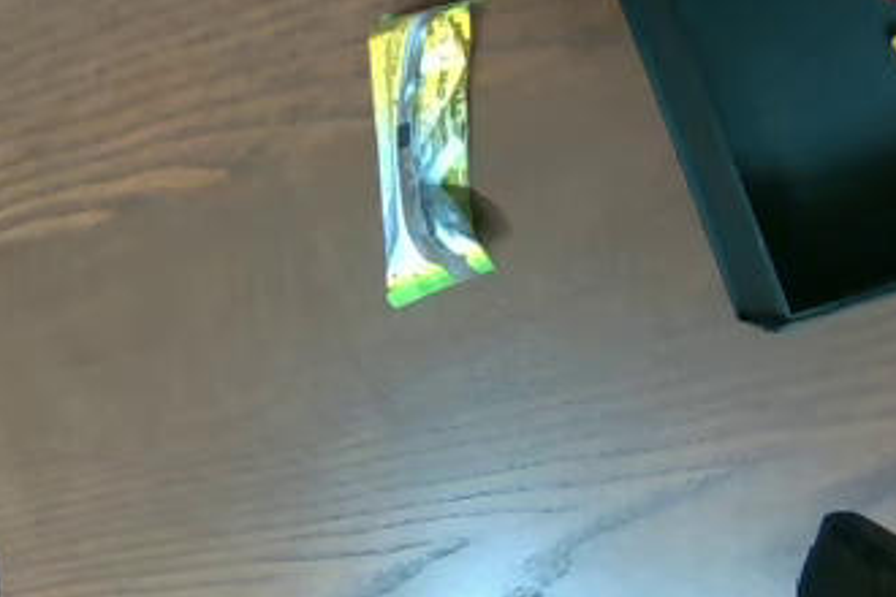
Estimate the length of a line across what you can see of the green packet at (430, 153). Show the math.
True span: about 11.1 cm
Edges: (420, 15), (440, 289)
Span in pixels = sqrt((440 - 420)^2 + (289 - 15)^2) = 275 px
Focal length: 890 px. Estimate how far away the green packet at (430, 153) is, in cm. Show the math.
Depth = focal length * true span / span in pixels = 890 * 11.1 / 275 = 35.9 cm
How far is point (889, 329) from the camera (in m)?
0.335
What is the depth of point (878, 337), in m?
0.335
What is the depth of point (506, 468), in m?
0.367
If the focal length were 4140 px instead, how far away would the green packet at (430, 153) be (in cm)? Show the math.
Depth = focal length * true span / span in pixels = 4140 * 11.1 / 275 = 167.1 cm
